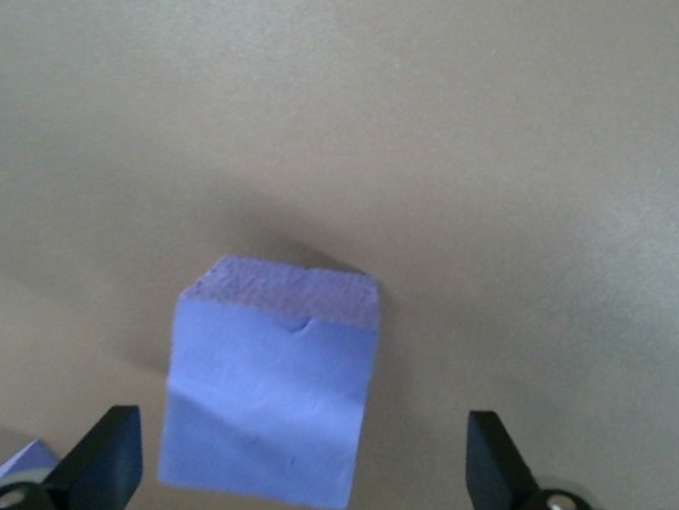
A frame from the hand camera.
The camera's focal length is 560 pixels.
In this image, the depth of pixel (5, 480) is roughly 21.3 centimetres.
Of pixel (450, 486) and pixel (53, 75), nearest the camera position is pixel (53, 75).
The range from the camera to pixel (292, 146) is 20.6 centimetres.
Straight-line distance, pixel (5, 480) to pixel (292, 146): 16.7 centimetres.
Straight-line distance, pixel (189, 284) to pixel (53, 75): 9.3 centimetres.
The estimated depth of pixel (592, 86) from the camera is 19.7 centimetres.
